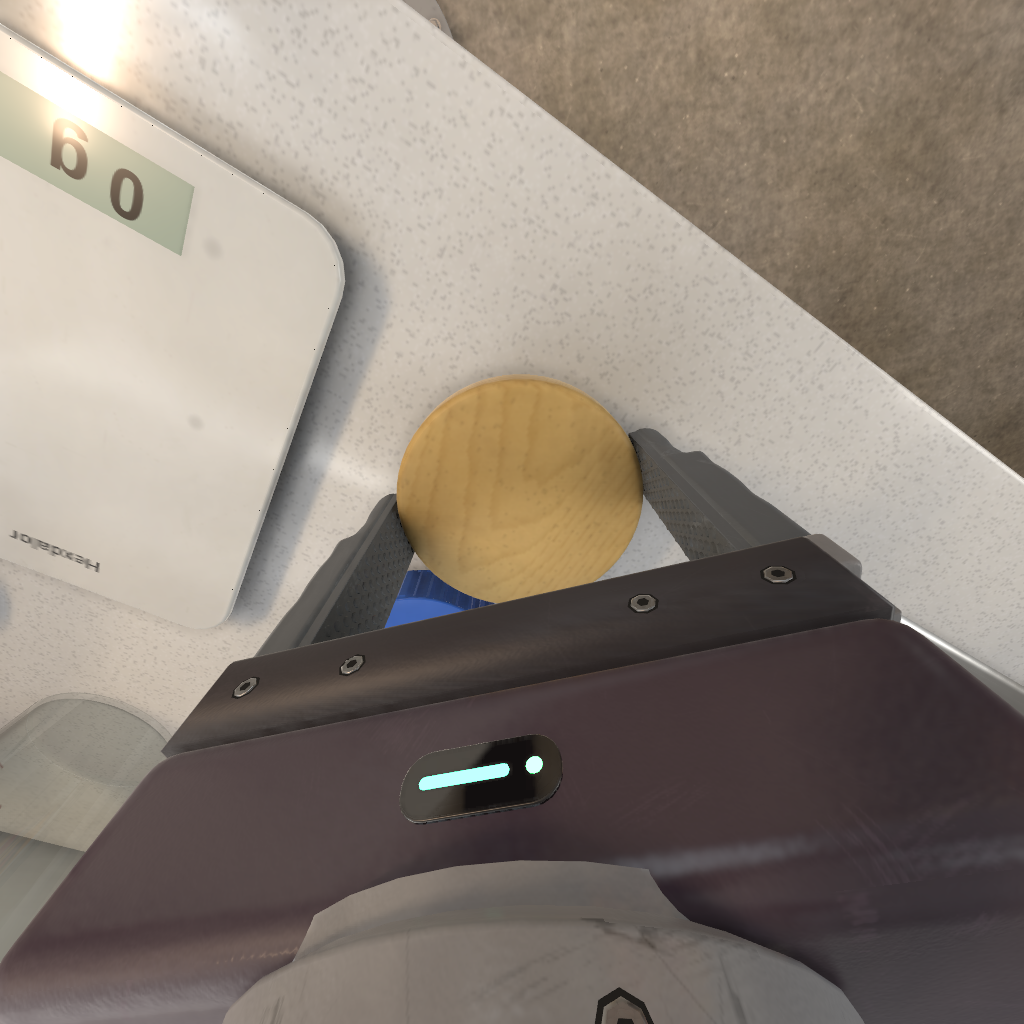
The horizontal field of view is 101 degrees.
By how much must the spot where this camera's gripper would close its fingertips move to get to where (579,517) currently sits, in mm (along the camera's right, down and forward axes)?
(25, 13, -15)

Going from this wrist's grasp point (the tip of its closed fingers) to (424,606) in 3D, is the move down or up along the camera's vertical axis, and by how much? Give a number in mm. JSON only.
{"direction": "down", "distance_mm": 60}

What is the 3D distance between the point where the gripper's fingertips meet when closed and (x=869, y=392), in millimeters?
170

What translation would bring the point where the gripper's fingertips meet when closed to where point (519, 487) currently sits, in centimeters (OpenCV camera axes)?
(0.0, 0.1, -2.0)

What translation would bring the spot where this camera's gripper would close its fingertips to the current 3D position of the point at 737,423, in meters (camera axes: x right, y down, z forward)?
(0.106, -0.032, 0.017)

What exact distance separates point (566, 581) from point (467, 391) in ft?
0.297

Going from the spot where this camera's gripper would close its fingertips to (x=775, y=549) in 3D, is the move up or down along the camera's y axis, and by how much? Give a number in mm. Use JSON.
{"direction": "down", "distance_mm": 17}

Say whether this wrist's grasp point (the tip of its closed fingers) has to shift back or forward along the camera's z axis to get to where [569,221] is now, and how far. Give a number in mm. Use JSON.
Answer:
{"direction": "back", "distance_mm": 19}

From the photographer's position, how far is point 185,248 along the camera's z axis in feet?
0.509

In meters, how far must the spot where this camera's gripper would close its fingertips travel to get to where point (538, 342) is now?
0.065

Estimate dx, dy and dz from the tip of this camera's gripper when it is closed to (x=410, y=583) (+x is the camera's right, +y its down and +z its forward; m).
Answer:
(-0.058, 0.049, 0.041)

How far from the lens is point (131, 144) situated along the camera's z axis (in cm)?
14.2

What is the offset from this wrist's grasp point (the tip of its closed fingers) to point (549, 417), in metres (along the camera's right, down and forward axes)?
(0.011, -0.024, -0.032)

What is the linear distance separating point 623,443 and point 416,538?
3.59 inches

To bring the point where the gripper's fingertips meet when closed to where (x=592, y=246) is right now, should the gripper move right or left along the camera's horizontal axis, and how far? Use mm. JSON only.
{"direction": "right", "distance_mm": 30}

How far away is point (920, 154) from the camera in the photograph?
2.864 feet

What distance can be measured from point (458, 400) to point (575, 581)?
0.300ft

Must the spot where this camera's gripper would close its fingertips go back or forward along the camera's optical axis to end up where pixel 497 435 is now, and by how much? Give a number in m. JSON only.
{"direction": "back", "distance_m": 0.030}

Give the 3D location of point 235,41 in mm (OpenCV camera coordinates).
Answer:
(-95, -161, 144)

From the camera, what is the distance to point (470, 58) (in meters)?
0.146
